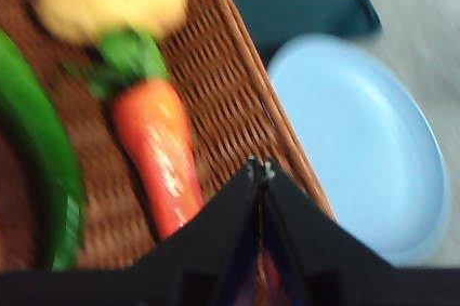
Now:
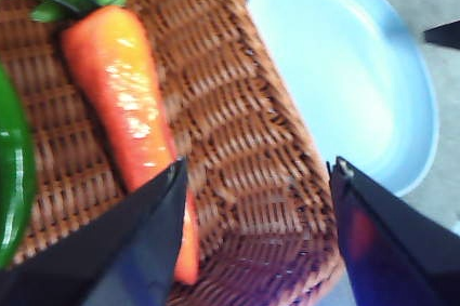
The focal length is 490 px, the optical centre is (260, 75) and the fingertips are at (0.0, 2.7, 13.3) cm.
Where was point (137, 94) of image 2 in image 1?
[172, 155]
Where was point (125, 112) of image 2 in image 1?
[161, 170]
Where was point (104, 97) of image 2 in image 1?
[144, 157]
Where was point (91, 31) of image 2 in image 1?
[138, 102]
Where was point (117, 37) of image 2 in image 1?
[159, 106]
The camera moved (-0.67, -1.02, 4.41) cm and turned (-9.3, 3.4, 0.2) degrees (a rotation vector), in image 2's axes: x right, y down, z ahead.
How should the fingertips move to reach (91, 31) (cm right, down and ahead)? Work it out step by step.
Match in image 1: (138, 102)
Lens distortion: small
Without the rotation = (138, 102) rotated by (9.3, -3.4, -0.2) degrees = (106, 22)
Shift in x = 106 − 91 = 15 px
Pixels from centre = 106 − 260 = -154 px
Depth = (focal length × move right − pixels from centre × move ahead) / shift = (490 × (-0.67) − (-154) × 4.41) / 15 = (-328.3 − (-679.14)) / 15 = 350.84 / 15 = 23.4 cm
Right of the camera = (x − centre x) × depth / focal length = (91 − 260) × 23.4 / 490 = -8.1 cm
Down from the camera = (y − centre y) × depth / focal length = (31 − 75) × 23.4 / 490 = -2.1 cm
Offset = (right, down, depth) − fingertips = (-8.1, -2.1, 23.4) − (0.0, 2.7, 13.3) = (-8.1, -4.8, 10.1) cm
Between the fingers? no
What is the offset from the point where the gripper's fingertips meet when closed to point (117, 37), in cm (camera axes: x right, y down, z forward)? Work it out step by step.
Match in image 1: (159, 106)
Lens distortion: small
Without the rotation = (159, 106) rotated by (9.3, -3.4, -0.2) degrees = (128, 27)
Shift in x = 128 − 117 = 11 px
Pixels from centre = 128 − 260 = -132 px
Depth = (focal length × move right − pixels from centre × move ahead) / shift = (490 × (-0.67) − (-132) × 4.41) / 11 = (-328.3 − (-582.12)) / 11 = 253.82 / 11 = 23.1 cm
Right of the camera = (x − centre x) × depth / focal length = (117 − 260) × 23.1 / 490 = -6.7 cm
Down from the camera = (y − centre y) × depth / focal length = (37 − 75) × 23.1 / 490 = -1.8 cm
Offset = (right, down, depth) − fingertips = (-6.7, -1.8, 23.1) − (0.0, 2.7, 13.3) = (-6.7, -4.5, 9.8) cm
Between the fingers? no
